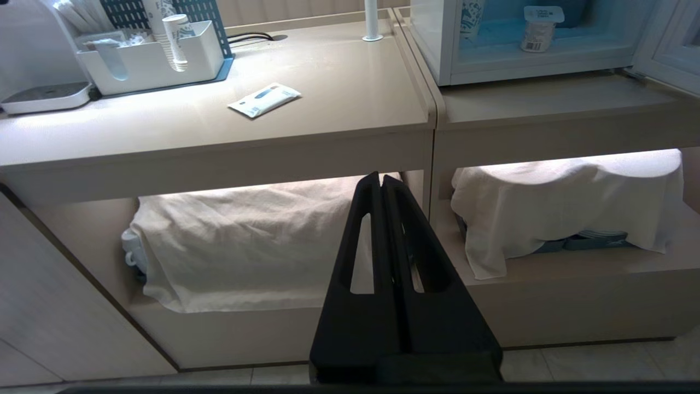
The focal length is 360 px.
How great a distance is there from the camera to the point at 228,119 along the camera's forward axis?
688 mm

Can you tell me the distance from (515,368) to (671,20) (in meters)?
1.015

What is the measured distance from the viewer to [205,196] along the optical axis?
0.989 meters

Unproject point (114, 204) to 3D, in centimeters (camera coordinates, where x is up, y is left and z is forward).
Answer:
(-0.9, 62.6, 94.7)

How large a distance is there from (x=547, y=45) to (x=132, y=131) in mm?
803

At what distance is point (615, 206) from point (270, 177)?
0.822 m

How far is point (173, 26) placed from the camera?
781 millimetres

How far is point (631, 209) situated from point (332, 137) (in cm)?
76.7

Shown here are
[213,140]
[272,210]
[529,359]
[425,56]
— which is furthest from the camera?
[529,359]

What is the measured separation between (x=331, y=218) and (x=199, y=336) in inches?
22.59

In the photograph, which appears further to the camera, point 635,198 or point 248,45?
point 248,45

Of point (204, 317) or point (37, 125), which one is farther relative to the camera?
point (204, 317)

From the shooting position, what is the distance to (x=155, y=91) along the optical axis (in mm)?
847

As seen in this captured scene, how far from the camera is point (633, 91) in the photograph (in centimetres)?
61.8

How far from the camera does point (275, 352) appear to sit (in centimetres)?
115.1

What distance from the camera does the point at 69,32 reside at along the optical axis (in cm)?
79.4

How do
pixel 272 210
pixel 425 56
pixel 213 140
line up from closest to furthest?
pixel 213 140, pixel 425 56, pixel 272 210

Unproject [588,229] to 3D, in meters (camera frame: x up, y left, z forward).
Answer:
(-0.072, -0.628, 0.926)

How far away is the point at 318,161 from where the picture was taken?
0.652 meters

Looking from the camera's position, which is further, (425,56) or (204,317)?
(204,317)

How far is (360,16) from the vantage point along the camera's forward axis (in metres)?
1.119

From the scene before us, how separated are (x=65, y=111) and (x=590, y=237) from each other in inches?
53.12

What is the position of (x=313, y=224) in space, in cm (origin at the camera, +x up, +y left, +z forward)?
(-5.9, 9.1, 91.5)
